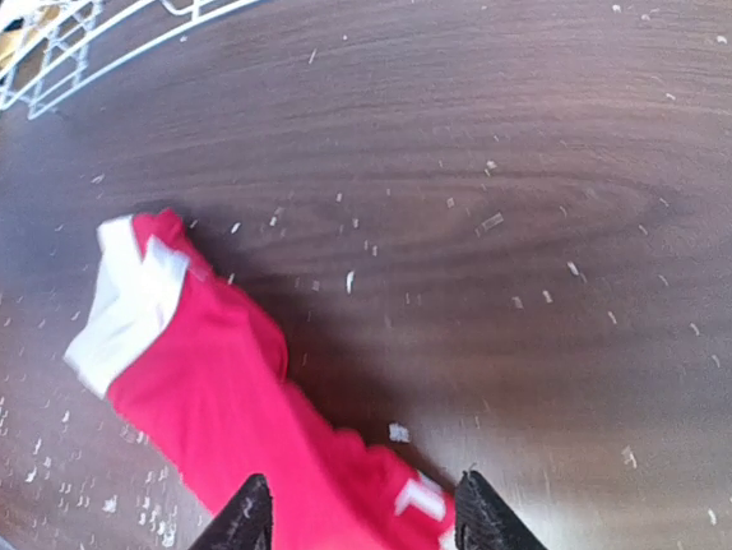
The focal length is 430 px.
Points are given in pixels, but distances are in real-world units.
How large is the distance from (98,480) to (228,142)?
225 mm

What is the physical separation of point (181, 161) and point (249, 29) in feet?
0.30

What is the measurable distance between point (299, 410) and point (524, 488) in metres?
0.10

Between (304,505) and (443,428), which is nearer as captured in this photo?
(304,505)

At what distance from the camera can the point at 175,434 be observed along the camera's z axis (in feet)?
0.59

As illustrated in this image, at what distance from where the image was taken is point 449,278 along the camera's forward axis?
0.18m

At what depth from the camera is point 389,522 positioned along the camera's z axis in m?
0.14

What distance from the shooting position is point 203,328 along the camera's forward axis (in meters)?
0.18

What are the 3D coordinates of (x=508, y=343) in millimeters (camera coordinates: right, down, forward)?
(57, 28, 168)

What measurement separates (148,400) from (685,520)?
0.26 metres

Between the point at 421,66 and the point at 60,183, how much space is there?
266 mm

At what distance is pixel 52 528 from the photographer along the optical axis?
228 mm

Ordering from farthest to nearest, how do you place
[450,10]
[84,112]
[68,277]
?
[84,112] → [68,277] → [450,10]

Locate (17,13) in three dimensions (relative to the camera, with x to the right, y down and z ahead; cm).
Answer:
(-37.0, -27.6, 29.5)

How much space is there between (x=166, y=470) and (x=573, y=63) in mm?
296

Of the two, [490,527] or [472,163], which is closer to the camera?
[490,527]

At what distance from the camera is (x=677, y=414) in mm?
142

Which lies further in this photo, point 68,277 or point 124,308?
point 68,277

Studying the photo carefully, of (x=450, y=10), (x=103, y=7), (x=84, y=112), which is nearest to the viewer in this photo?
(x=450, y=10)

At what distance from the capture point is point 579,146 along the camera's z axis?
0.17 meters

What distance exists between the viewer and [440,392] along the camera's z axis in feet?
0.57

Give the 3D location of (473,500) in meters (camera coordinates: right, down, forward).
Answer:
(0.022, 0.046, 0.079)

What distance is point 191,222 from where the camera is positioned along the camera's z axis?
0.717 feet
